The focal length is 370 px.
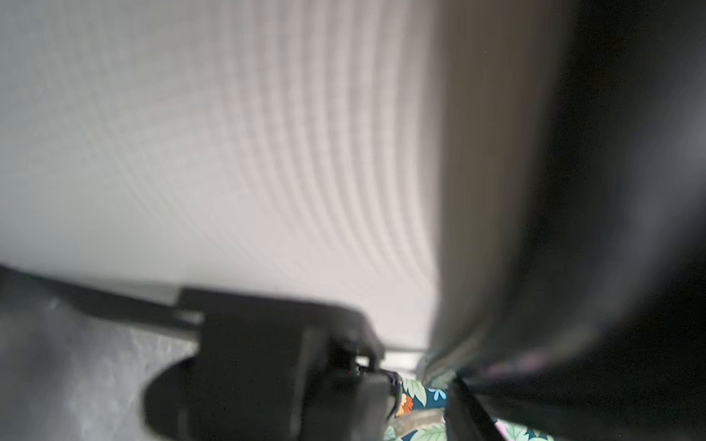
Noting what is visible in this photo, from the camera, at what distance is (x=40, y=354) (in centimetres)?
8.5

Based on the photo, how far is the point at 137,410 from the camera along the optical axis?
0.116m

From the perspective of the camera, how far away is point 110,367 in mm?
105

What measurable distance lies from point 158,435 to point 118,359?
2.51 inches

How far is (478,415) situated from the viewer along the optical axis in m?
0.079

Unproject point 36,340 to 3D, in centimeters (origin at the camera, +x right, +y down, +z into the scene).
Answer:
(-6.9, 2.4, 8.4)

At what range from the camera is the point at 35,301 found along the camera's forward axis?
0.083m

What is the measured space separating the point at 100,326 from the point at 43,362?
15mm

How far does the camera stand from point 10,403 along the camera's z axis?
0.261 ft

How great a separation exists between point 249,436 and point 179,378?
14 mm

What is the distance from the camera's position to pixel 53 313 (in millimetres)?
87

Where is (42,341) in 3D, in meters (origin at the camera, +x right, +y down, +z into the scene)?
(-0.069, 0.025, 0.085)

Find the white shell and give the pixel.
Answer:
(139,86)

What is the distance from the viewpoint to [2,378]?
78mm
